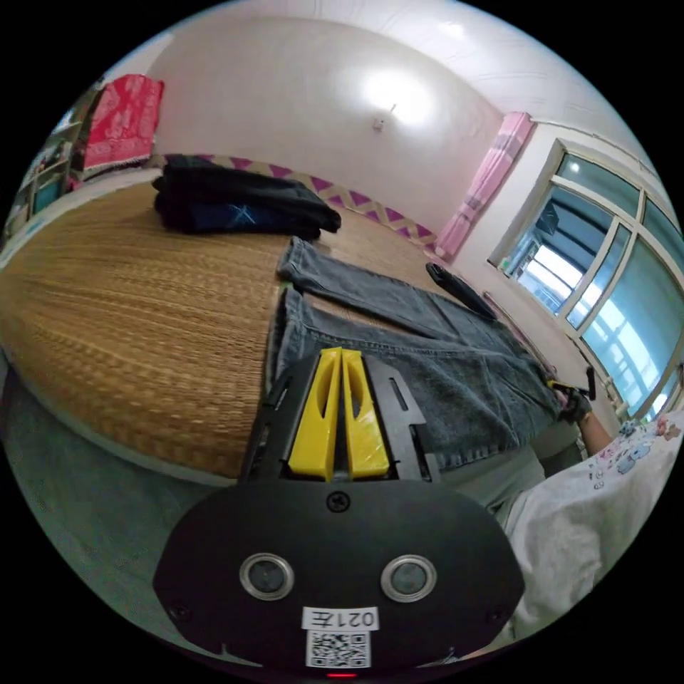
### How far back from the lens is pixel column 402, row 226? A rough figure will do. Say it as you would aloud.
one hundred eighty-one centimetres

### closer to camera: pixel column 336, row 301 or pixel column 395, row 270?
pixel column 336, row 301

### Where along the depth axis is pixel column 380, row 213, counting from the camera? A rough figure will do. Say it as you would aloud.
one hundred seventy centimetres

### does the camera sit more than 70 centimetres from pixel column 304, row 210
no

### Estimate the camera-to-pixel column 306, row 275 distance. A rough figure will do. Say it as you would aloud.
thirty-one centimetres

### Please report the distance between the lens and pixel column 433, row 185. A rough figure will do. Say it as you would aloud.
one hundred forty-seven centimetres

